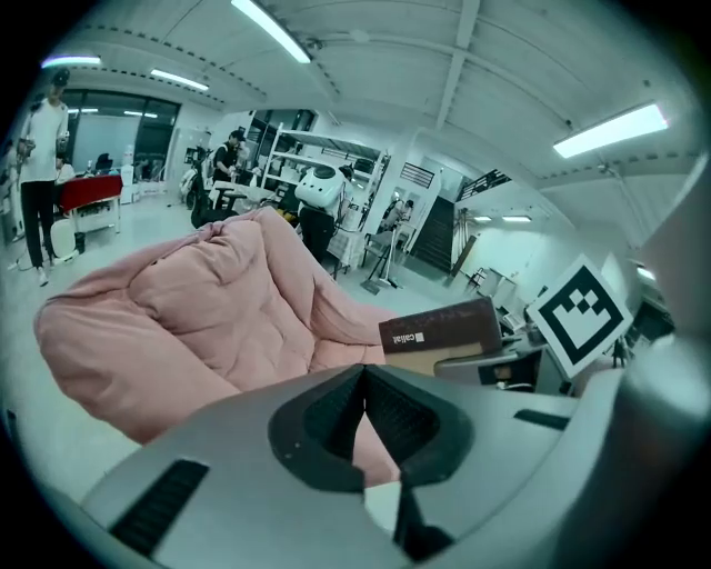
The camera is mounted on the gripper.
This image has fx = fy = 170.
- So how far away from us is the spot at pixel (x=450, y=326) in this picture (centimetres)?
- 17.0 cm.
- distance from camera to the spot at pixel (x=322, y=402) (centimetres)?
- 6.7 cm.
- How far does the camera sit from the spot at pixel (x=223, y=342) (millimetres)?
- 215 mm.
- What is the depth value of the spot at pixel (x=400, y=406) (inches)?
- 2.8 in.
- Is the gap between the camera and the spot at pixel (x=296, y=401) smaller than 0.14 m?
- Yep.
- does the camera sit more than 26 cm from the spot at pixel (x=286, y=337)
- Yep.
